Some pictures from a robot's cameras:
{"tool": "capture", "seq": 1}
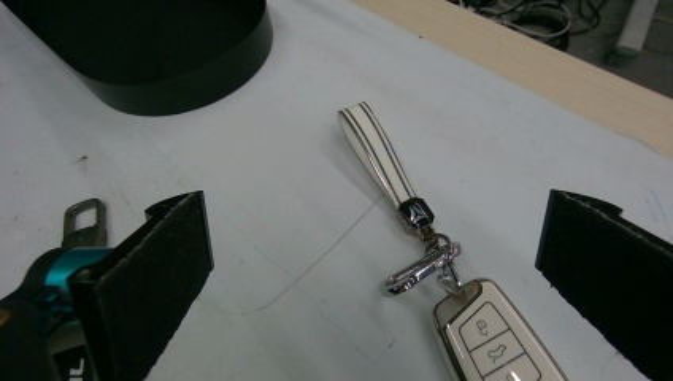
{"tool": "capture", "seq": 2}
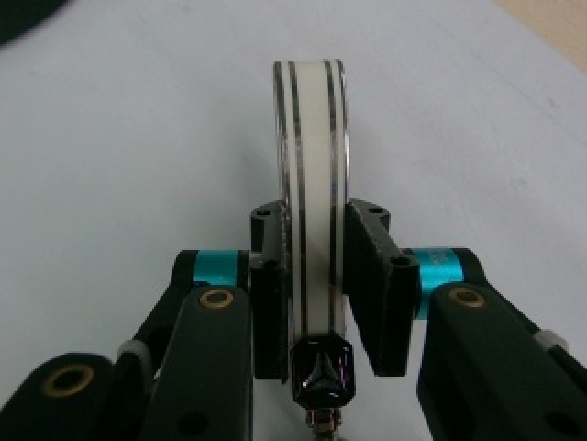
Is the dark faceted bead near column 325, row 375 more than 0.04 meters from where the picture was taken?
Yes.
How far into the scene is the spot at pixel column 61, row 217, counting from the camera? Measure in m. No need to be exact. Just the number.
0.13
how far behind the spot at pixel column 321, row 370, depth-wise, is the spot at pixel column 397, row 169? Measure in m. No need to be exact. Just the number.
0.05
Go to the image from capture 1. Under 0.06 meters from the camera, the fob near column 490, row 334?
No.
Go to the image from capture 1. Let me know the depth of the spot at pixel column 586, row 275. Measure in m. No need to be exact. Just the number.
0.08
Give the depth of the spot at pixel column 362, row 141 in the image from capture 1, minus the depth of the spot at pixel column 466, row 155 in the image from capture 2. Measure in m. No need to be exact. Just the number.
0.06
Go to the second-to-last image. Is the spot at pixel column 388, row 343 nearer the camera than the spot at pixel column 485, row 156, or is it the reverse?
spot at pixel column 388, row 343
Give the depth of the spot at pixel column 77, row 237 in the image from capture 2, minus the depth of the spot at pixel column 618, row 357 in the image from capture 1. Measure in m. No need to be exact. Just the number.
-0.03
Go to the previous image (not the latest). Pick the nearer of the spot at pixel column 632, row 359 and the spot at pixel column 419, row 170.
spot at pixel column 632, row 359
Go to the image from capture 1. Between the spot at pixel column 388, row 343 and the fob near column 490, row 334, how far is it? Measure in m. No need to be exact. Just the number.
0.05
